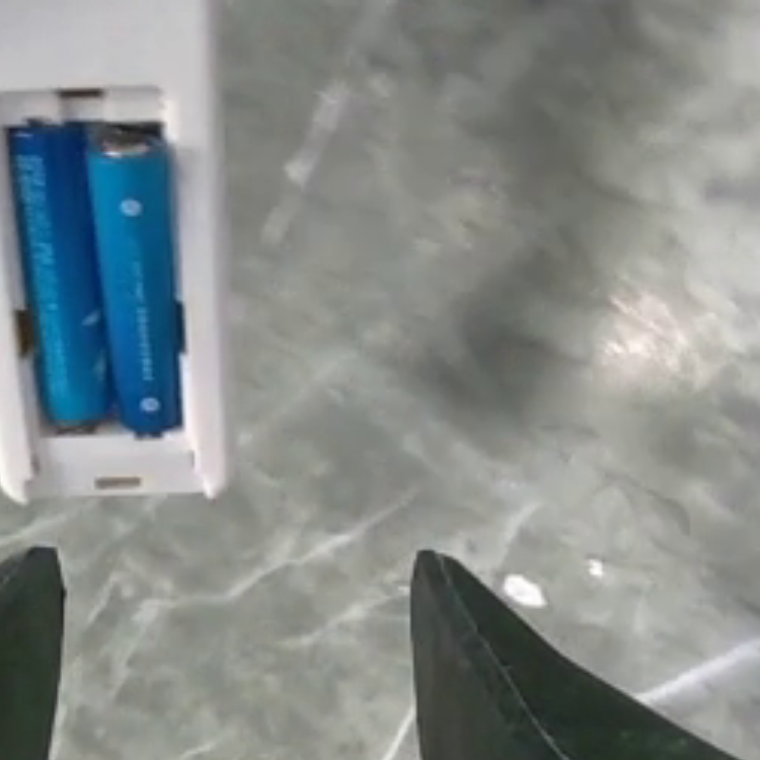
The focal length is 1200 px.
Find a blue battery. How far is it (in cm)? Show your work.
Position in the image: (135, 202)
Opposite edges: (126, 126), (152, 432)
Apparent size = √((152 - 126)² + (432 - 126)²) = 307 px
Actual size ≈ 4.3 cm
Depth = focal length · actual size / apparent size = 1200 · 4.3 / 307 = 16.8 cm
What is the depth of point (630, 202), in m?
0.196
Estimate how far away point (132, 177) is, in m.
0.154
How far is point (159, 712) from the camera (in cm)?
28.5
